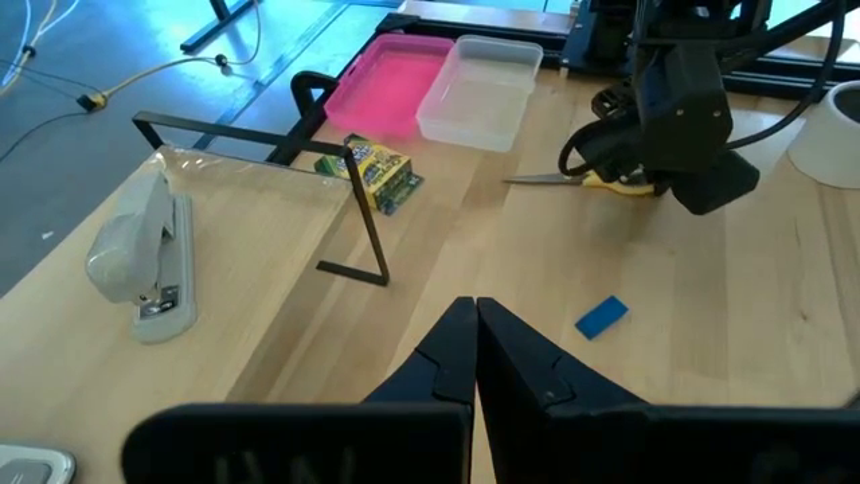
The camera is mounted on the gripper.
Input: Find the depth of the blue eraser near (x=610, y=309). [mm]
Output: 414 mm
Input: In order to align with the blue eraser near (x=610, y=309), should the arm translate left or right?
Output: right
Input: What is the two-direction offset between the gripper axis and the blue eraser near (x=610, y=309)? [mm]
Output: right by 157 mm; down by 143 mm
